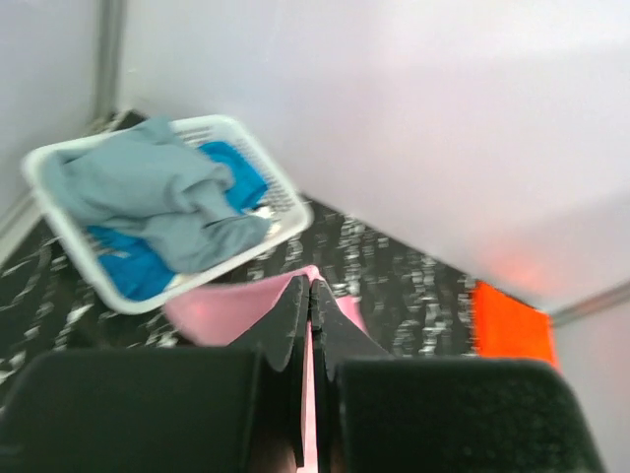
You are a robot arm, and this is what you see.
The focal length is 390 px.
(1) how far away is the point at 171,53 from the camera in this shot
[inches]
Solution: The point at 171,53 sits about 24.8 in away.
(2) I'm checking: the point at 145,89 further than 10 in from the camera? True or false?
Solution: True
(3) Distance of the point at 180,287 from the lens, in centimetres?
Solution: Approximately 48.8 cm.
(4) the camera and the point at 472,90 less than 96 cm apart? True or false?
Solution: True
